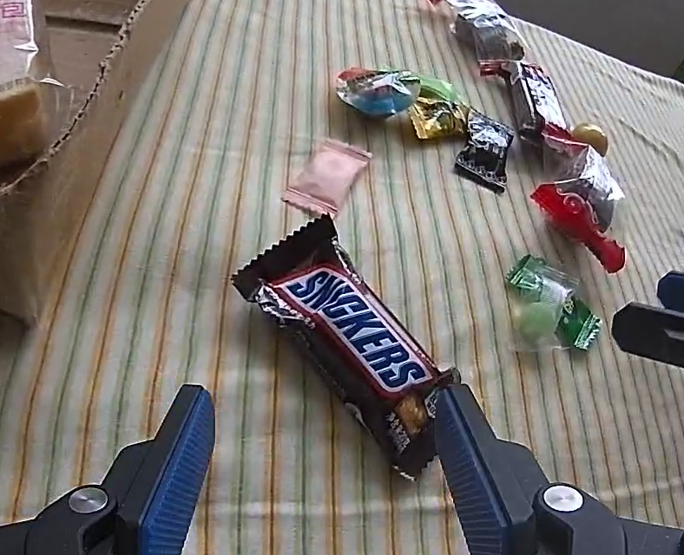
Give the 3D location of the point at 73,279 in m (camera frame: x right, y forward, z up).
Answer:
(-0.090, 0.163, -0.001)

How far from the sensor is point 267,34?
271mm

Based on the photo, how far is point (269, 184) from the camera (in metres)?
0.21

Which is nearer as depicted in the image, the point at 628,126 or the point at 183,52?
the point at 183,52

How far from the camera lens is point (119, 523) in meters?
0.07

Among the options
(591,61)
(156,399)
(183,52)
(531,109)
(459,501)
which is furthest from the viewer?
(591,61)

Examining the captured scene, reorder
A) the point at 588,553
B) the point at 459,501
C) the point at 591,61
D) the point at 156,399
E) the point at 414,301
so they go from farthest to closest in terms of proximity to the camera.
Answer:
the point at 591,61, the point at 414,301, the point at 156,399, the point at 459,501, the point at 588,553

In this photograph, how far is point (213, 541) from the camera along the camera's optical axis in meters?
0.13

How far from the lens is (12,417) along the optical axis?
0.433 ft

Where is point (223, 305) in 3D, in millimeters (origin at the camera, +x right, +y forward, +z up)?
(-40, 175, -10)

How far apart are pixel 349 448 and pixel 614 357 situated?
133mm

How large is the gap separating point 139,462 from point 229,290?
9.7cm

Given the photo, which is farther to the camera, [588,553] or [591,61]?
[591,61]

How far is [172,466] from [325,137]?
0.18m

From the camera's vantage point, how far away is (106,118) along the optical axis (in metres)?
0.16

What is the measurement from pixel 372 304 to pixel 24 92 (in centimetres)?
13.7

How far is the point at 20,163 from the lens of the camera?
168mm

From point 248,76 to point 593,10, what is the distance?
821 millimetres

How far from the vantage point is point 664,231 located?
0.29 metres

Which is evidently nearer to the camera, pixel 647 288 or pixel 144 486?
pixel 144 486

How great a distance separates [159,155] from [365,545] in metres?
0.16

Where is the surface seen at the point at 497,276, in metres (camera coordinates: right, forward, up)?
(0.066, 0.220, 0.000)

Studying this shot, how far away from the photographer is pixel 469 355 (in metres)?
0.19
